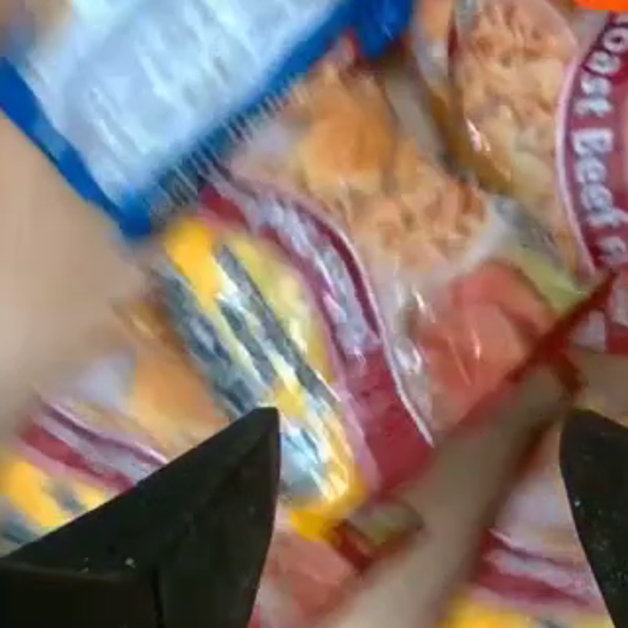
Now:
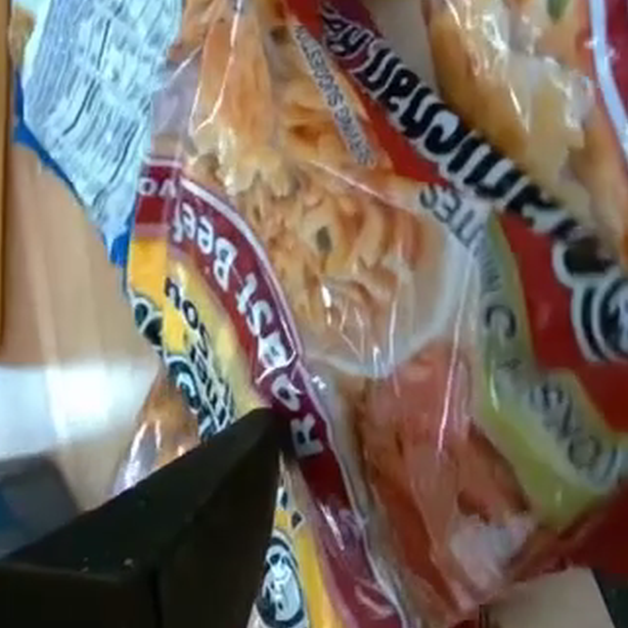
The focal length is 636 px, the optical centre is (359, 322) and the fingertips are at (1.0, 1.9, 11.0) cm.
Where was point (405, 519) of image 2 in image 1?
[443, 360]
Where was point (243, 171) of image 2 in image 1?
[333, 182]
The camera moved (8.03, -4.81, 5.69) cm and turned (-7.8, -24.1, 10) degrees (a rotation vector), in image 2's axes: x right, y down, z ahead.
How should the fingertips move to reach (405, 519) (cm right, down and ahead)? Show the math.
Match in image 1: (443, 360)
Lens distortion: small
Without the rotation = (443, 360) rotated by (7.8, 24.1, -10) degrees = (749, 227)
Disparity in x = 749 − 405 = 344 px
Pixels from centre = 749 − 359 = 390 px
Depth = (focal length × move right − pixels from centre × move ahead) ÷ disparity = (636 × 8.03 − 390 × 5.69) ÷ 344 = (5107.08 − 2219.1) ÷ 344 = 2887.98 ÷ 344 = 8.4 cm
Right of the camera = (x − centre x) × depth ÷ focal length = (405 − 359) × 8.4 ÷ 636 = 0.6 cm
Down from the camera = (y − centre y) × depth ÷ focal length = (519 − 322) × 8.4 ÷ 636 = 2.6 cm
Offset = (right, down, depth) − fingertips = (0.6, 2.6, 8.4) − (1.0, 1.9, 11.0) = (-0.4, 0.7, -2.6) cm
Between the fingers? maybe
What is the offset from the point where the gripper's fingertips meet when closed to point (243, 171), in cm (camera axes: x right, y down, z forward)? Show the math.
Match in image 1: (333, 182)
Lens distortion: small
Without the rotation = (333, 182) rotated by (7.8, 24.1, -10) degrees = (580, 56)
Disparity in x = 580 − 243 = 337 px
Pixels from centre = 580 − 359 = 221 px
Depth = (focal length × move right − pixels from centre × move ahead) ÷ disparity = (636 × 8.03 − 221 × 5.69) ÷ 337 = (5107.08 − 1257.49) ÷ 337 = 3849.59 ÷ 337 = 11.4 cm
Right of the camera = (x − centre x) × depth ÷ focal length = (243 − 359) × 11.4 ÷ 636 = -2.1 cm
Down from the camera = (y − centre y) × depth ÷ focal length = (171 − 322) × 11.4 ÷ 636 = -2.7 cm
Offset = (right, down, depth) − fingertips = (-2.1, -2.7, 11.4) − (1.0, 1.9, 11.0) = (-3.1, -4.6, 0.4) cm
Between the fingers? no
